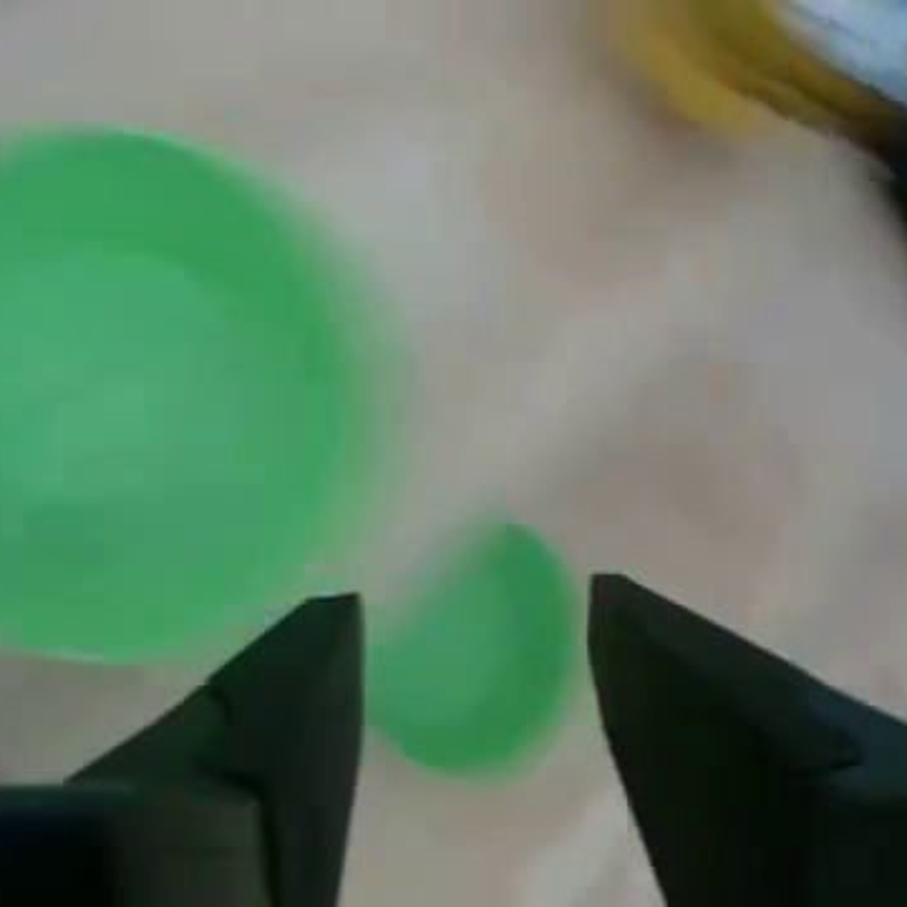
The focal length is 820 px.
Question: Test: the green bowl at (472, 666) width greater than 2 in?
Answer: Yes.

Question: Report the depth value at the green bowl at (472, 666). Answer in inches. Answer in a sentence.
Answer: I'd estimate 15.9 in.

